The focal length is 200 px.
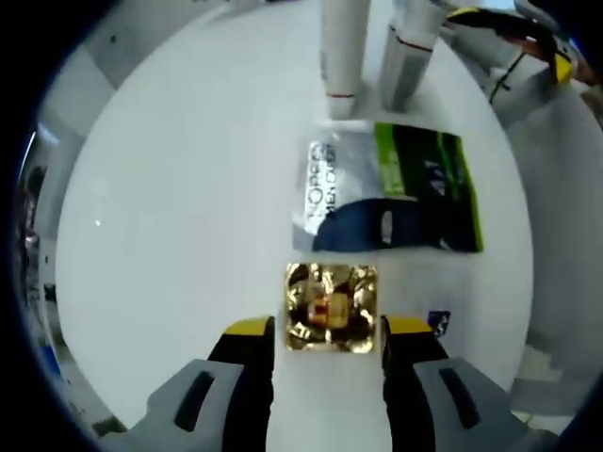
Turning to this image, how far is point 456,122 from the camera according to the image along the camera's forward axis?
0.526 ft

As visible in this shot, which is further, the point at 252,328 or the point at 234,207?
the point at 234,207

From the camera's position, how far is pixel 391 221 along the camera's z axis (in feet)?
0.443

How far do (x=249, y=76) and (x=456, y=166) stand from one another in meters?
0.260

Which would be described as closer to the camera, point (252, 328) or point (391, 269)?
point (252, 328)

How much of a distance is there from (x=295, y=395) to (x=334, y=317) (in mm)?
75

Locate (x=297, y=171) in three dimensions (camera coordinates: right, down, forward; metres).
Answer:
(-0.018, -0.046, 0.150)

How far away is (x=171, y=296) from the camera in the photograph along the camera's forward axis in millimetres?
133

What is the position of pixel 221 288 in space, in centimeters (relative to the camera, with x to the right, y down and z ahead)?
(-7.5, 4.3, 13.4)

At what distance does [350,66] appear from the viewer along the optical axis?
10.1 cm

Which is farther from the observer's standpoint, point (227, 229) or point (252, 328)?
point (227, 229)

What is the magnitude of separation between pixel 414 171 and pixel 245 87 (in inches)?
8.30

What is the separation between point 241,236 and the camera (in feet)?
0.465

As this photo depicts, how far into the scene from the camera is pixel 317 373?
0.118 m

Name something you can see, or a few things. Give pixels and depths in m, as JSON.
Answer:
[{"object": "crinkled gold foil sachet", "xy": [333, 308], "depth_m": 0.127}, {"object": "glossy green-and-black sachet", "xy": [396, 190], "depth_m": 0.139}, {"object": "white round table", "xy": [170, 206], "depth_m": 0.151}]

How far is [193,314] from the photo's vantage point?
0.426 feet

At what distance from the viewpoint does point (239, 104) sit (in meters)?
0.173

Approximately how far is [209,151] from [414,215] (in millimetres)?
190
